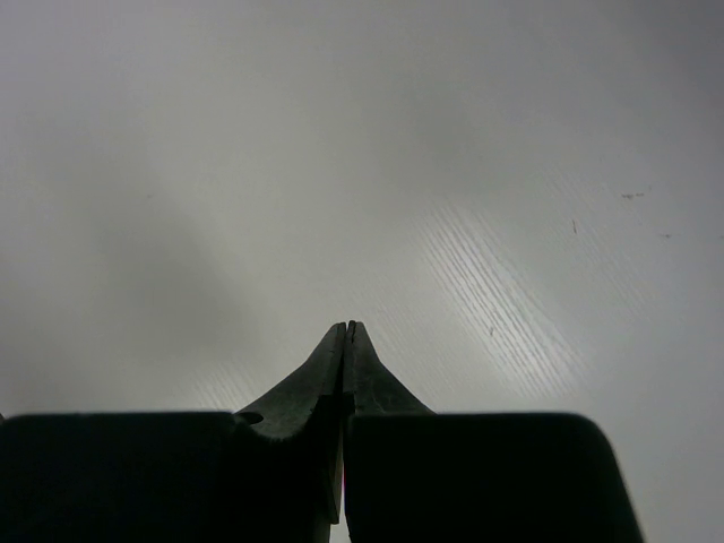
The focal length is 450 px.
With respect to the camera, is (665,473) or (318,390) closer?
(318,390)

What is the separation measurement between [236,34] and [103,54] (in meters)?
0.105

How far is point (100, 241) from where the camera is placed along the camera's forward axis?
1.131 ft

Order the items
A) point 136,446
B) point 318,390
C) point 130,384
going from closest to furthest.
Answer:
point 136,446, point 318,390, point 130,384

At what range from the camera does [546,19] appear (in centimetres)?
34.9

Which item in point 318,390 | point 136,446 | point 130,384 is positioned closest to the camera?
point 136,446

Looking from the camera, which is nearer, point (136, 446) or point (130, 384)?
point (136, 446)

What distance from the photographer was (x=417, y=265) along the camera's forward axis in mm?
346

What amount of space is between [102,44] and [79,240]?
154mm

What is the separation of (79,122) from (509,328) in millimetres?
371

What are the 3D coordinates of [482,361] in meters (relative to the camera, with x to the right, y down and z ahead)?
(0.092, 0.067, 0.347)

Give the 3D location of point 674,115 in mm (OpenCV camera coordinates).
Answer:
(246, -126, 350)

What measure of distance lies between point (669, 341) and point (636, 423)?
0.230ft

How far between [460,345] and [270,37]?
0.924 feet

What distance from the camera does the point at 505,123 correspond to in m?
0.348

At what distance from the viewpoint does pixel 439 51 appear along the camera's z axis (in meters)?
0.348

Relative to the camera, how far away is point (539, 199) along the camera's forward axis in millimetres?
348

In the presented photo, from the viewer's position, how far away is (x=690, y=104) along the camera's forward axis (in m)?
0.350

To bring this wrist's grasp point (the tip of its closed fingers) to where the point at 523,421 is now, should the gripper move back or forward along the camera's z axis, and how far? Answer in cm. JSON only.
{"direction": "back", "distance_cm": 11.6}

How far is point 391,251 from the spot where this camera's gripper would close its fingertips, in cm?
20.2

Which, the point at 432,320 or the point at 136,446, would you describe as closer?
the point at 136,446

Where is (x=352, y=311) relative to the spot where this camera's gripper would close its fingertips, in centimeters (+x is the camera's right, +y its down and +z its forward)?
(-0.4, 0.9, 19.6)

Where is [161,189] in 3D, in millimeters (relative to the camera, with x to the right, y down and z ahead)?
(-157, -66, 345)

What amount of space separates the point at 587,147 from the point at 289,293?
0.260 metres

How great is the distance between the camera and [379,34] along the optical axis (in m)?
0.348

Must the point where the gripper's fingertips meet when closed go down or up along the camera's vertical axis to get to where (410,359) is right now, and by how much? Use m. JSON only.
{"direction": "down", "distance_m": 0.046}

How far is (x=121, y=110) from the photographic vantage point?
1.132ft
